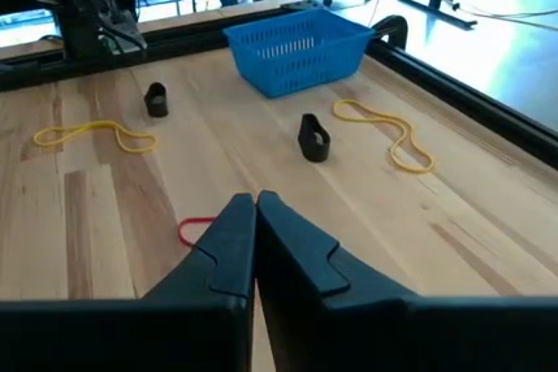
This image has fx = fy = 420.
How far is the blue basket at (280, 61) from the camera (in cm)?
49.3
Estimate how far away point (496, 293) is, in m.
0.268
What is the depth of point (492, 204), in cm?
33.0
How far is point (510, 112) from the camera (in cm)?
40.6
